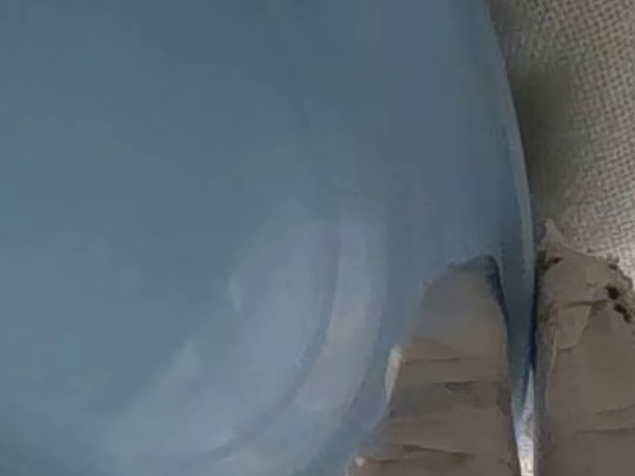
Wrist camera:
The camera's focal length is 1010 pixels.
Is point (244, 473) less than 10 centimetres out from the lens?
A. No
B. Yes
A
